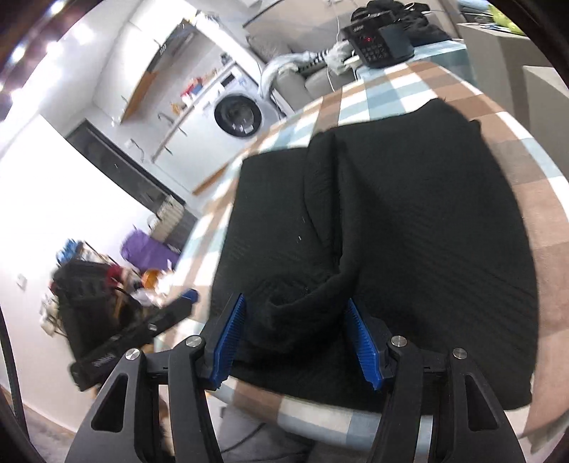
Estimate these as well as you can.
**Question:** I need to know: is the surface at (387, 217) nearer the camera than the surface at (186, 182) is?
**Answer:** yes

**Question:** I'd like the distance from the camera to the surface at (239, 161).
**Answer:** 637 millimeters

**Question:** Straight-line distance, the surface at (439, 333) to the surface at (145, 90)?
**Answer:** 3535 millimeters

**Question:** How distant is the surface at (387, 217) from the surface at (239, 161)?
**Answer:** 583 millimeters

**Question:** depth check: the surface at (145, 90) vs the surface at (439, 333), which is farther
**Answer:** the surface at (145, 90)

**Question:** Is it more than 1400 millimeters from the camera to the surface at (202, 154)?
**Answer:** yes

